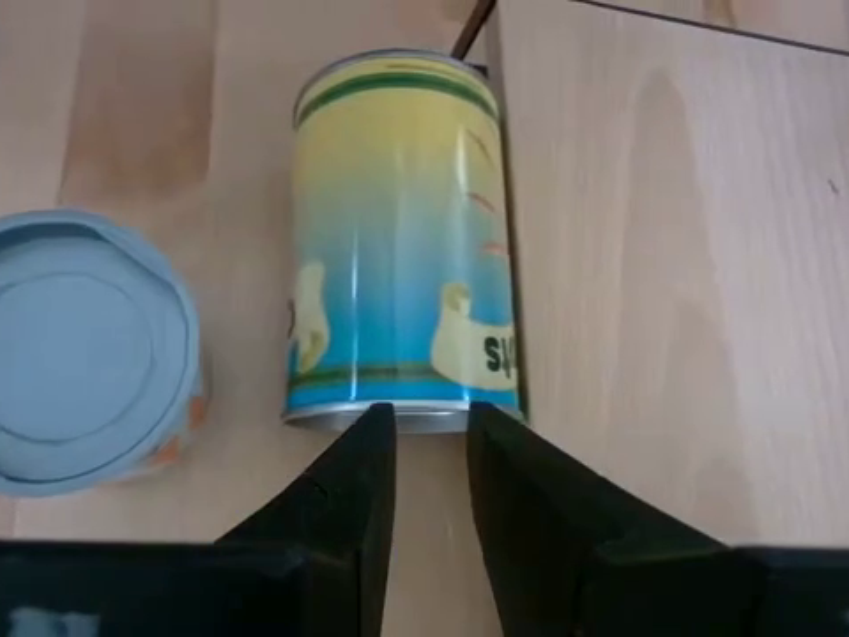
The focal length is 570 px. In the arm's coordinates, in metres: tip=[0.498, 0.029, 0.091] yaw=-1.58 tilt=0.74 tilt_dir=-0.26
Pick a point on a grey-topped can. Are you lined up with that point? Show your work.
Grey-topped can: at (41, 361)
Spot straight below the gripper: (381, 453)
Gap right in the picture ≈ -0.082 m
Gap up in the picture ≈ 0.018 m
Picture right, in the arm's axes = (cos(yaw), sin(yaw)) = (cos(-1.58), sin(-1.58)) = (-0.009, -1.000)
Picture up, in the arm's axes = (-sin(yaw), cos(yaw)) = (1.000, -0.009)
Move = gap right * picture right + gap up * picture up = -0.082 * (-0.009, -1.000) + 0.018 * (1.000, -0.009) = (0.019, 0.082) m
Target = tip + move = (0.498, 0.029) + (0.019, 0.082) = (0.517, 0.111) m
Length of the move = sqrt(0.019^2 + 0.082^2) = 0.084 m
Lined up (within 0.02 m)? 0.084 >= 0.02, so no
